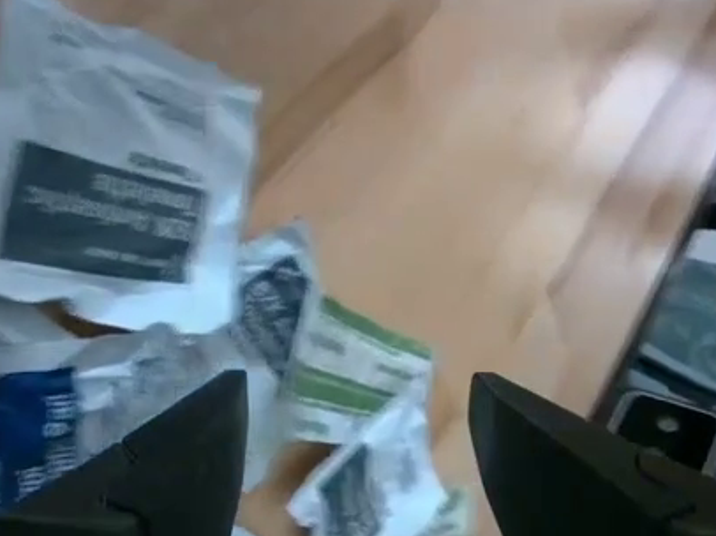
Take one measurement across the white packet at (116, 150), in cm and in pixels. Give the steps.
Actual size ≈ 5.2 cm
Edges: (83, 315), (141, 32)
Size in pixels = sqrt((141 - 83)^2 + (315 - 32)^2) = 289 px
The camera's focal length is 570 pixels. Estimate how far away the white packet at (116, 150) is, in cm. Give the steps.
Depth = focal length * actual size / size in pixels = 570 * 5.2 / 289 = 10.3 cm
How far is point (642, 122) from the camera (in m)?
0.276
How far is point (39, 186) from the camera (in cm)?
9.4
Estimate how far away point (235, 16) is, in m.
0.117
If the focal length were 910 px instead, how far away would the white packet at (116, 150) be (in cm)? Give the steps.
Depth = focal length * actual size / size in pixels = 910 * 5.2 / 289 = 16.4 cm
